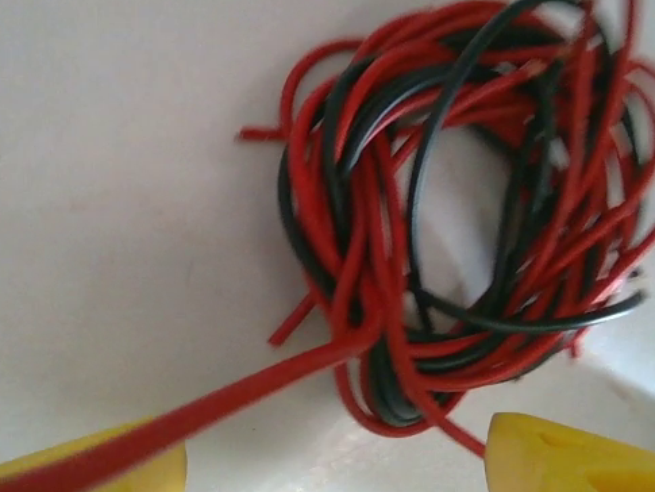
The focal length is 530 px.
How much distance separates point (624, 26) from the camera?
0.567 ft

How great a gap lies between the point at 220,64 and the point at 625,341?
149 millimetres

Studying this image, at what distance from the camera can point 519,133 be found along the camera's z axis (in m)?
0.14

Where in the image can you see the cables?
(473,218)

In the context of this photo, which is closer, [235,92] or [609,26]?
[235,92]

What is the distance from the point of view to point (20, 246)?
11.5cm

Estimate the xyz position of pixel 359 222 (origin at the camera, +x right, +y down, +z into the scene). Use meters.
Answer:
(0.007, -0.005, 0.118)

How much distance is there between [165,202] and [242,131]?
0.03 m

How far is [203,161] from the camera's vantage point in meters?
0.13

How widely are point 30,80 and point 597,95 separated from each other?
0.455ft

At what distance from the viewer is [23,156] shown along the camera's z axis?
0.380 feet

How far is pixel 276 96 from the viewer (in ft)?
0.44

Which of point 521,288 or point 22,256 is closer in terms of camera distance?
point 22,256

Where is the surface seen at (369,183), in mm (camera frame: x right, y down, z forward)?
(10, -14, 121)

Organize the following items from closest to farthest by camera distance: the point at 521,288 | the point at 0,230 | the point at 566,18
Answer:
the point at 0,230, the point at 521,288, the point at 566,18

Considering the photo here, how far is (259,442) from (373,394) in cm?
3.1

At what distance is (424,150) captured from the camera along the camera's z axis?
4.67 inches

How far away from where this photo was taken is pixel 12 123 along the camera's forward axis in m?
0.12
